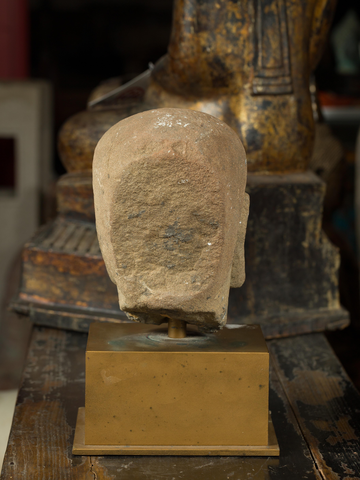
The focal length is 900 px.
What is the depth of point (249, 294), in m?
1.280
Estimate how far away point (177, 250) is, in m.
0.920
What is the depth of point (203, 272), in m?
0.922
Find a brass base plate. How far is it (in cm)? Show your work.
Position in the image: (170, 448)
Opposite edges: (74, 442), (278, 450)
Apparent size = sqrt((278 - 74)^2 + (450 - 442)^2) = 204 px
Actual size ≈ 22.1 cm
Depth = focal length * actual size / apparent size = 900 * 22.1 / 204 = 97.5 cm
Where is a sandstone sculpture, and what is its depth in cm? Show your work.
Position in the image: (171, 215)
Opposite edges: (163, 110), (181, 319)
Apparent size = sqrt((181 - 163)^2 + (319 - 110)^2) = 210 px
Actual size ≈ 21.4 cm
Depth = focal length * actual size / apparent size = 900 * 21.4 / 210 = 91.7 cm
